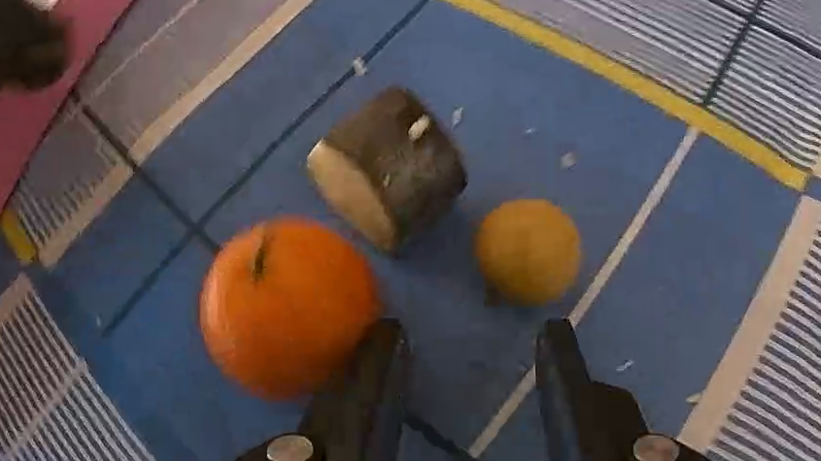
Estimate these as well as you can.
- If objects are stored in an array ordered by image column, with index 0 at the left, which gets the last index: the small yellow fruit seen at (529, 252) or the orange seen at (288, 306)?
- The small yellow fruit
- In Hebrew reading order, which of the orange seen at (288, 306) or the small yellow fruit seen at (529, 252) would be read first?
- The small yellow fruit
